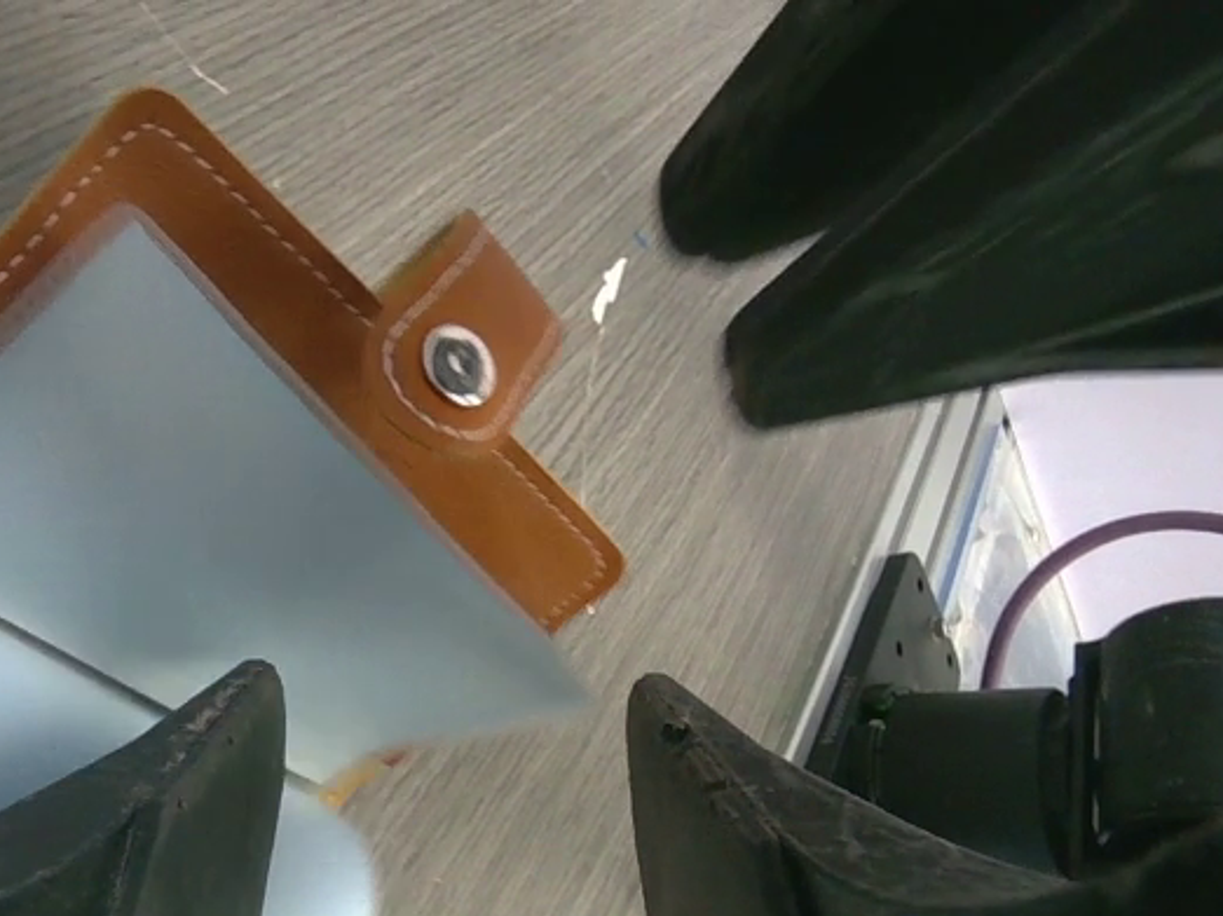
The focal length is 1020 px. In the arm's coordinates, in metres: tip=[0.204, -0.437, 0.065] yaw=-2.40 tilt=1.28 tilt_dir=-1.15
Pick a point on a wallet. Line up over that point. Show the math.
Wallet: at (195, 528)
Spot straight below the gripper: (376, 700)
Offset right in the picture: about -0.037 m
Offset up in the picture: about 0.019 m
Picture right, in the arm's axes = (cos(yaw), sin(yaw)) = (cos(-2.40), sin(-2.40)) = (-0.737, -0.675)
Picture up, in the arm's axes = (-sin(yaw), cos(yaw)) = (0.675, -0.737)
Move = offset right * picture right + offset up * picture up = -0.037 * (-0.737, -0.675) + 0.019 * (0.675, -0.737) = (0.040, 0.011) m
Target = tip + move = (0.204, -0.437) + (0.040, 0.011) = (0.244, -0.426) m
Distance to move = sqrt(0.040^2 + 0.011^2) = 0.041 m
Lined up before moving (within 0.02 m)? 0.041 >= 0.02, so no
